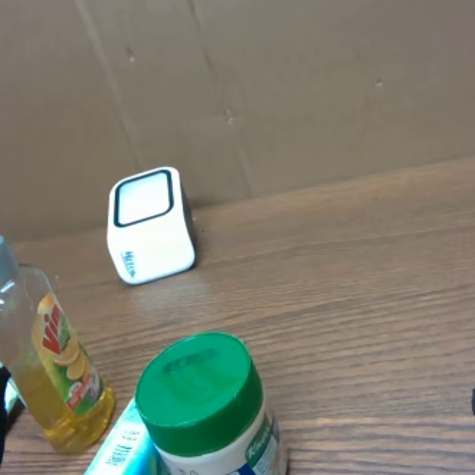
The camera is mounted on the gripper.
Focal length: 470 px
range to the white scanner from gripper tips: 43.0 cm
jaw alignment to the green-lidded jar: 2.4 cm left and 11.1 cm down
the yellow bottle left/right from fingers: 14.2 cm left
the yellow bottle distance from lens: 30.5 cm
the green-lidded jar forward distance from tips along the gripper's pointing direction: 10.3 cm
